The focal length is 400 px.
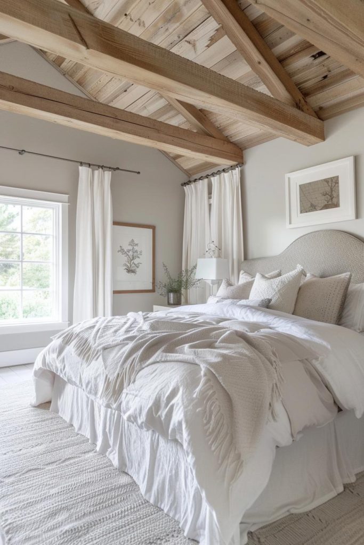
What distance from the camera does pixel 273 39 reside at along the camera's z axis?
338 centimetres

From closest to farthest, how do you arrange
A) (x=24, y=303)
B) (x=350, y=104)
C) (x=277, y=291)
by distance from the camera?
(x=277, y=291), (x=350, y=104), (x=24, y=303)

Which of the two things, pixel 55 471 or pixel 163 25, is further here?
pixel 163 25

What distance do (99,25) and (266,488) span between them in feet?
8.56

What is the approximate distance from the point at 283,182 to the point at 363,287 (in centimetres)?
172

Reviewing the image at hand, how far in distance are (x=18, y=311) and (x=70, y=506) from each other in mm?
3042

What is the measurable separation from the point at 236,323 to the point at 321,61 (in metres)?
2.47

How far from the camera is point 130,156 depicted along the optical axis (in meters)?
5.17

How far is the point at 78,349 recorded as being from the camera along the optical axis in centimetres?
246

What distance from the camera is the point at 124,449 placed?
209 cm

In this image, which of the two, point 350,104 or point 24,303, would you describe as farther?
point 24,303

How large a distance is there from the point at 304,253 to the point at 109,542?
9.64 ft

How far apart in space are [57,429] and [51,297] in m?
2.25

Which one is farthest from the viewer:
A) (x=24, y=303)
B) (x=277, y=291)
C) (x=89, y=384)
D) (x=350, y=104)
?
(x=24, y=303)

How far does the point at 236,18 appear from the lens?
3234 mm

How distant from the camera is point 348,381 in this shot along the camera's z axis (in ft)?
6.57

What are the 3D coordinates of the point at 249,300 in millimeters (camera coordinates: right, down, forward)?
(522, 216, 3070)

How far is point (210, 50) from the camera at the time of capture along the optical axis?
373 centimetres

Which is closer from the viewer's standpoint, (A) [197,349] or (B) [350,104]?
(A) [197,349]

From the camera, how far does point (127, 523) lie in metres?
1.68

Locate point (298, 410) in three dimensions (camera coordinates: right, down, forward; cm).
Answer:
(52, 61, 176)

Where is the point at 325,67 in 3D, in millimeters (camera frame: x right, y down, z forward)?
(1231, -1760, 3416)

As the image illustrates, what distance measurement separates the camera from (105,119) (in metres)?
3.72
